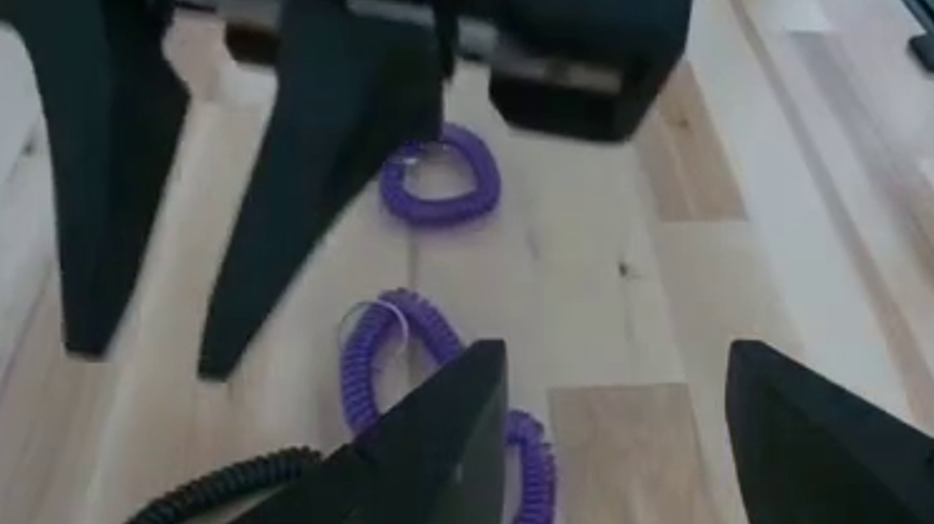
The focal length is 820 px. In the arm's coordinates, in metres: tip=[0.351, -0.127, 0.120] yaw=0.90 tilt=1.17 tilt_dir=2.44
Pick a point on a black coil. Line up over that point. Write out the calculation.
Black coil: pixel (187, 505)
Spot straight below the gripper: below the image
Offset right in the image ~ -0.101 m
Offset up in the image ~ 0.044 m
Image right, in the arm's axes = (cos(yaw), sin(yaw)) = (cos(0.90), sin(0.90)) = (0.622, 0.783)
Image up, in the arm's axes = (-sin(yaw), cos(yaw)) = (-0.783, 0.622)
Move = offset right * image right + offset up * image up = -0.101 * (0.622, 0.783) + 0.044 * (-0.783, 0.622) = (-0.097, -0.052) m
Goal = tip + move = (0.351, -0.127) + (-0.097, -0.052) = (0.254, -0.179) m
Length of the move = sqrt((-0.097)**2 + (-0.052)**2) = 0.110 m
Lined up to begin with (within 0.02 m)? 0.110 >= 0.02, so no
